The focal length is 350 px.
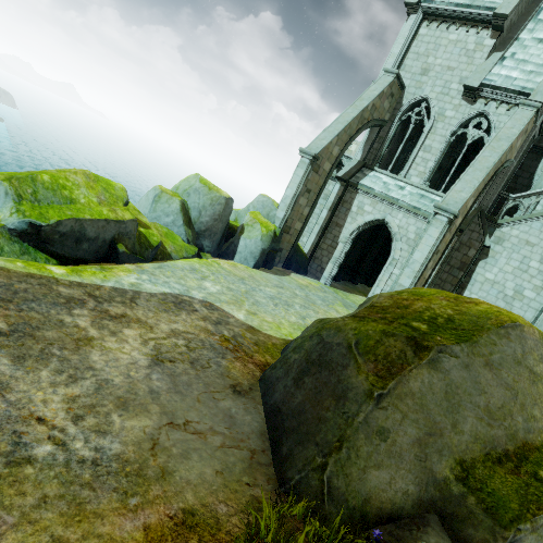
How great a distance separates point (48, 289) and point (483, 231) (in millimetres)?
17526

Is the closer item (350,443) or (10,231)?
(350,443)

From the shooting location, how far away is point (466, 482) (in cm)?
465

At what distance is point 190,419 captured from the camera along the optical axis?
195 inches

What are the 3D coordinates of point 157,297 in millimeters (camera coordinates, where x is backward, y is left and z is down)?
(-8338, 2631, 635)

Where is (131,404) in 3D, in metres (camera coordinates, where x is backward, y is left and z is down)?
(-4.75, 1.87, 1.80)

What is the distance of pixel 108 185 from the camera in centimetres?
1038

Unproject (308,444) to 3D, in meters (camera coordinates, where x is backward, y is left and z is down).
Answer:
(-4.70, -0.53, 2.42)

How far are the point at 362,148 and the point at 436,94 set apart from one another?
456 cm

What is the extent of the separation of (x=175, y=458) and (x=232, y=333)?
417 cm

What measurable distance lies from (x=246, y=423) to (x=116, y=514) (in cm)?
236

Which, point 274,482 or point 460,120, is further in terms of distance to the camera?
point 460,120

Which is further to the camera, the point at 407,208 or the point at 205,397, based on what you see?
the point at 407,208

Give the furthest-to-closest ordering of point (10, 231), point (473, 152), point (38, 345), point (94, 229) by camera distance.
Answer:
point (473, 152), point (94, 229), point (10, 231), point (38, 345)

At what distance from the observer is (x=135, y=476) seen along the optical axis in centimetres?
374

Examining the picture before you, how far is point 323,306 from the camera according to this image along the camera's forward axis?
49.3 ft

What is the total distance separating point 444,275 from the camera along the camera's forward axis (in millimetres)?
17219

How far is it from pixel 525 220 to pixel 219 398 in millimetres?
17216

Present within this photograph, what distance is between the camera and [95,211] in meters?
9.16

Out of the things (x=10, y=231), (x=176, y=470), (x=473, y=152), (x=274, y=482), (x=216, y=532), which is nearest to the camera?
(x=216, y=532)

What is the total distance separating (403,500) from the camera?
14.6 ft

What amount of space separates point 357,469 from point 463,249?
15.5m

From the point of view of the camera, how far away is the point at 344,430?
4.62m
